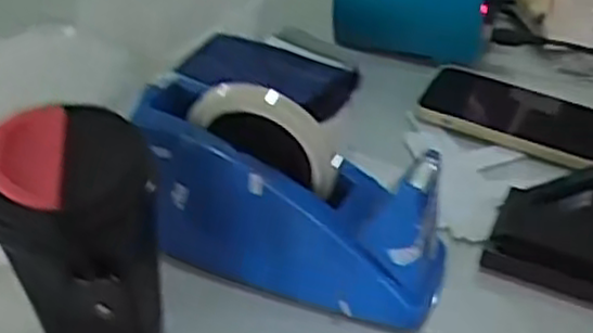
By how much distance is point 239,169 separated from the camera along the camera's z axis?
18.59 inches

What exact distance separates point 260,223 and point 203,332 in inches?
3.01

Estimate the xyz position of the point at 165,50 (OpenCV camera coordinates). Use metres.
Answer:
(-0.122, -0.108, 0.732)

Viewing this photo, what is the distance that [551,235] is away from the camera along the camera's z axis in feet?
1.622

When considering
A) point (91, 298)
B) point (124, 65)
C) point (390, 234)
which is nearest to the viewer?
point (91, 298)

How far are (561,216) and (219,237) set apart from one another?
21.9 cm

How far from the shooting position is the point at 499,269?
51.6 centimetres

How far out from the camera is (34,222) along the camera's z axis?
0.369 m

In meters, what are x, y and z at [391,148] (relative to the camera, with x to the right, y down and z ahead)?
(0.077, -0.015, 0.617)

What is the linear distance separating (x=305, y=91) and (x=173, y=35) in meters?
0.209

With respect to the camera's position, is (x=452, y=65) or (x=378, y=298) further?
(x=452, y=65)

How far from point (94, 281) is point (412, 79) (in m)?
0.388

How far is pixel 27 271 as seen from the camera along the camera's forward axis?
39.4cm

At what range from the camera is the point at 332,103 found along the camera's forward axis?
56.6 cm

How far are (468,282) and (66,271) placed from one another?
25.7 centimetres

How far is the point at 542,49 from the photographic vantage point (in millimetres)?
695

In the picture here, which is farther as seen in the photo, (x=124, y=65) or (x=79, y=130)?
(x=124, y=65)

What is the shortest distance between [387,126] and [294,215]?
184 millimetres

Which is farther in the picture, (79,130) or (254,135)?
(254,135)

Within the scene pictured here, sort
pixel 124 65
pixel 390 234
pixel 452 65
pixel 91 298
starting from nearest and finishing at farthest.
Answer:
pixel 91 298, pixel 390 234, pixel 124 65, pixel 452 65

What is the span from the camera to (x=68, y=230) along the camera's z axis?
36.7 cm

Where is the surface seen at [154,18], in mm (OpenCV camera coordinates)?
(-128, -133, 713)

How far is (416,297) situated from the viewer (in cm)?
47.4
